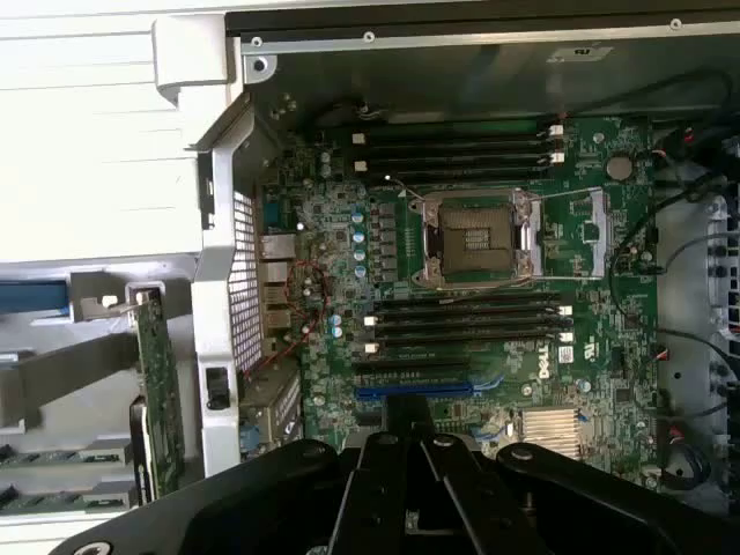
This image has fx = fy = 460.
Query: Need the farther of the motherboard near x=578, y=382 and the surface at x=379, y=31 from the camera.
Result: motherboard near x=578, y=382
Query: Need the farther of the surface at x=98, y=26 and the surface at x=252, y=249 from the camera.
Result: surface at x=98, y=26
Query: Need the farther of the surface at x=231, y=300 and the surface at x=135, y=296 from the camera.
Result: surface at x=135, y=296
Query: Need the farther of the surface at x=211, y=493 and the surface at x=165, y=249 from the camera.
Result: surface at x=165, y=249
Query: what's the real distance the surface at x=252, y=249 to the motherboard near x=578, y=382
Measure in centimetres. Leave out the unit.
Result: 27.5
